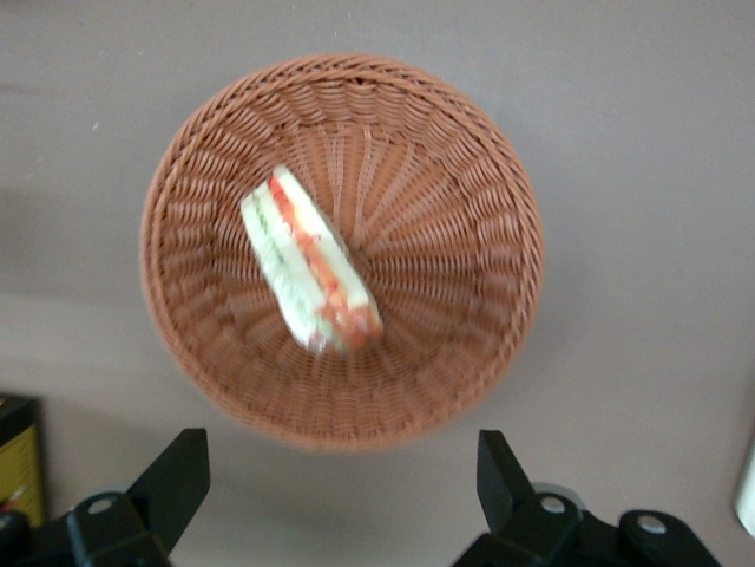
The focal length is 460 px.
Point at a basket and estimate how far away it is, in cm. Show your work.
Location: (472, 155)
Edges: (147, 300), (534, 204)
Span in the image = sqrt((534 - 147)**2 + (300 - 204)**2) = 399 px
True span ~ 29.1 cm
Depth = focal length * true span / span in the image = 460 * 29.1 / 399 = 33.5 cm
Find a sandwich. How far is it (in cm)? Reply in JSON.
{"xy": [309, 262], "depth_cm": 28.6}
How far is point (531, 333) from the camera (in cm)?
39.7
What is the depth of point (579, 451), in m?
0.423
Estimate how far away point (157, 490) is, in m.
0.114
